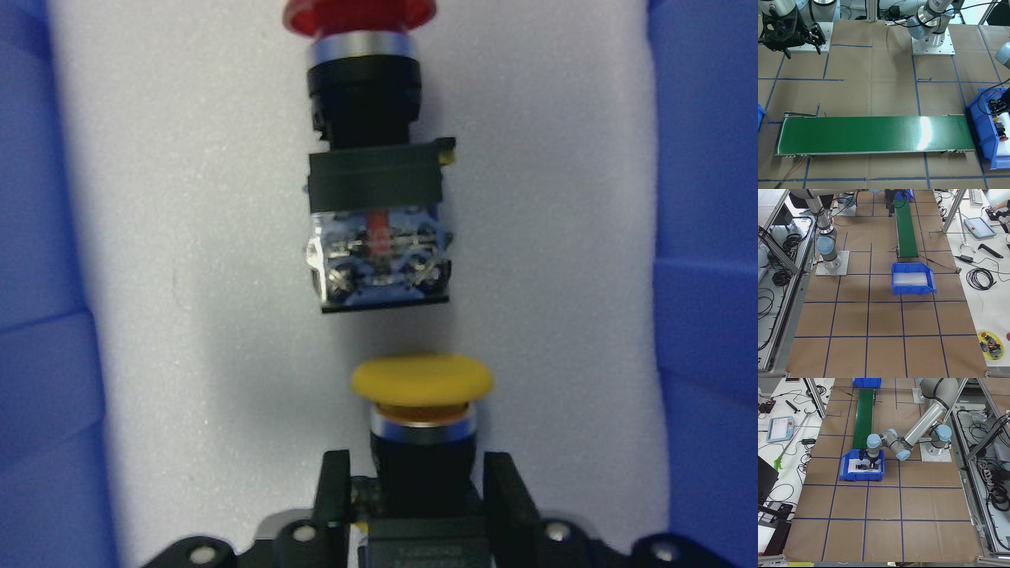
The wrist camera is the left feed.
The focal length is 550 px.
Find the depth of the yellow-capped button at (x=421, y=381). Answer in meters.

Approximately 0.145 meters.

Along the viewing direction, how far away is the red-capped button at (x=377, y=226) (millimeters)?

Approximately 133 millimeters.

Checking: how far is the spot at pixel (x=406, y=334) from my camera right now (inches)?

Approximately 6.6 inches.

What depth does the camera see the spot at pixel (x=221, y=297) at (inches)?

Approximately 6.5 inches.

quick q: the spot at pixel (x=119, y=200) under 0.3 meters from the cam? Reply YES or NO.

YES.

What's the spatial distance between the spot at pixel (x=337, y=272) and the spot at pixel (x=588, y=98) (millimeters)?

Approximately 92 millimeters.

